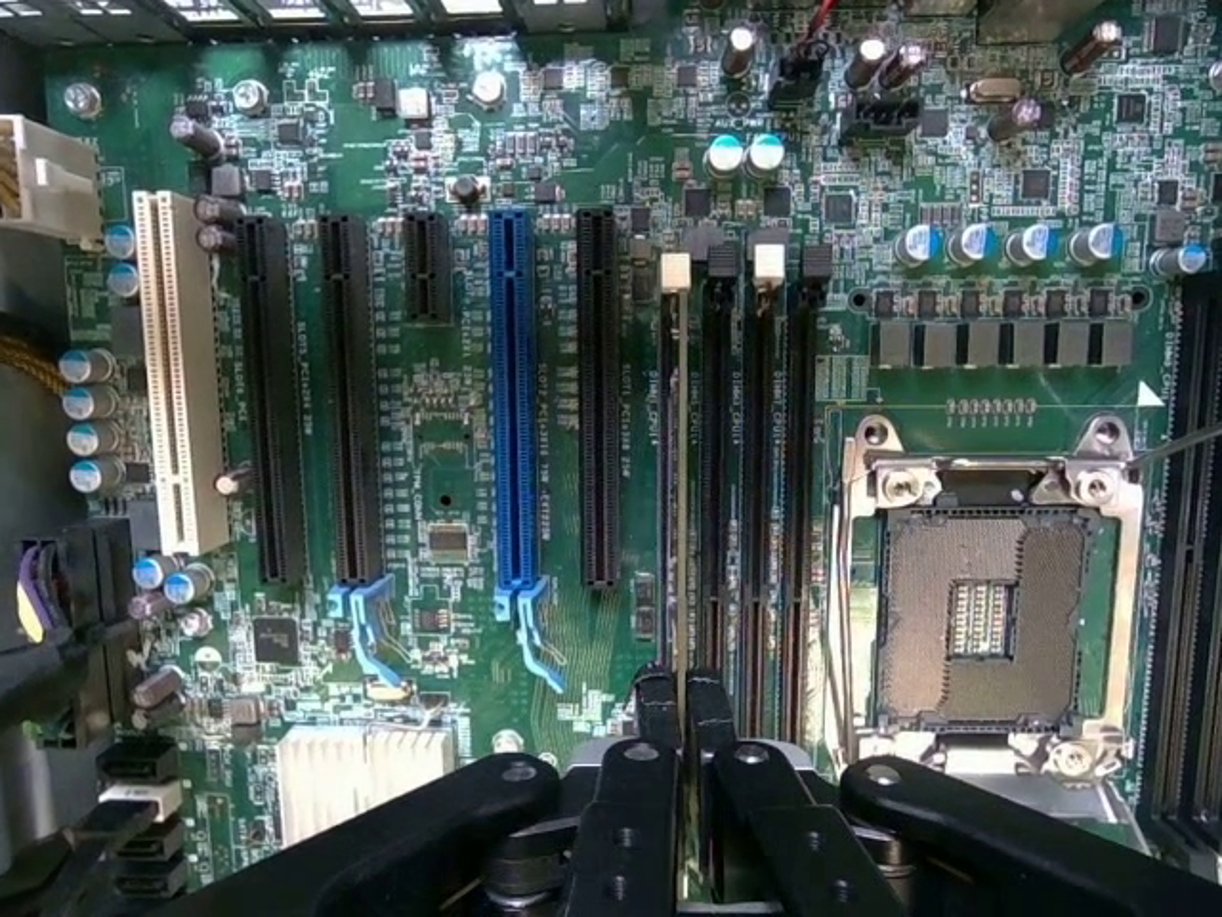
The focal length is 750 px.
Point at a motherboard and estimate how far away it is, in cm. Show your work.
Location: (516, 371)
Edge pixels: (79, 455), (1172, 415)
Apparent span = √((1172 - 79)² + (455 - 415)²) = 1094 px
Real span ≈ 27.0 cm
Depth = focal length × real span / apparent span = 750 × 27.0 / 1094 = 18.5 cm
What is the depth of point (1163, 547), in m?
0.185
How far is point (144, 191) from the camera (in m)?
0.169
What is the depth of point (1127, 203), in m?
0.175
